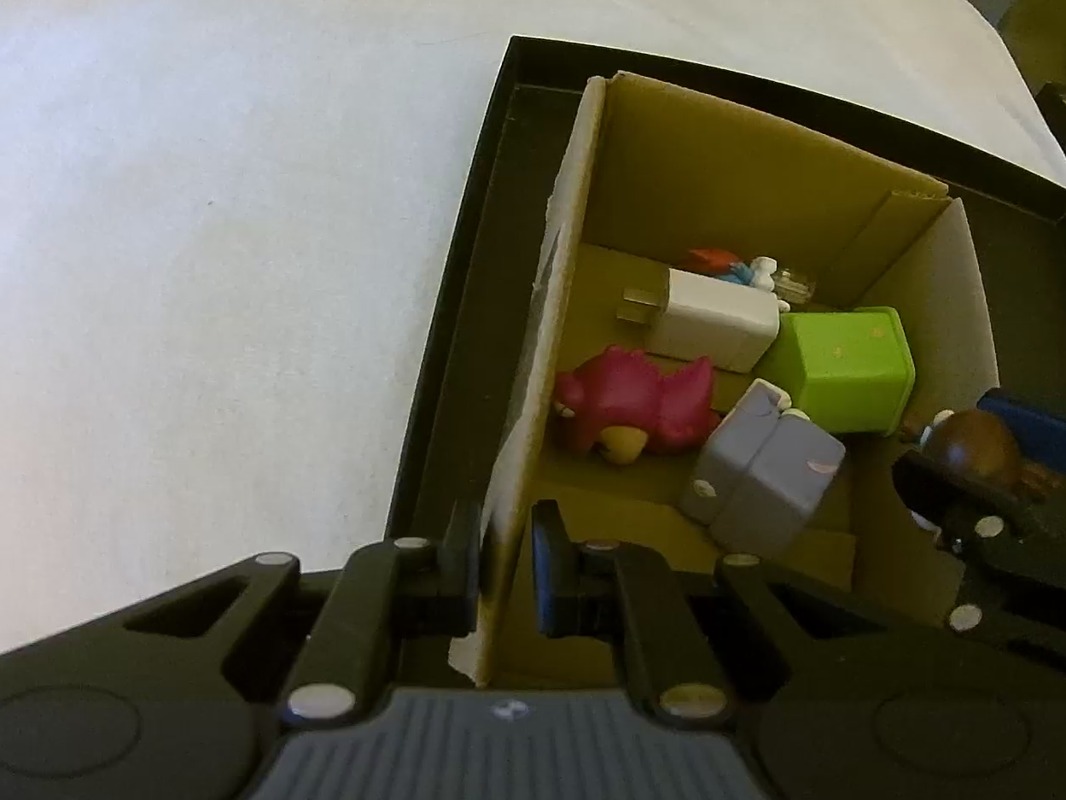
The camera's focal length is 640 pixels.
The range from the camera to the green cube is 0.195 m.
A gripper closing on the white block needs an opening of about 0.027 m.
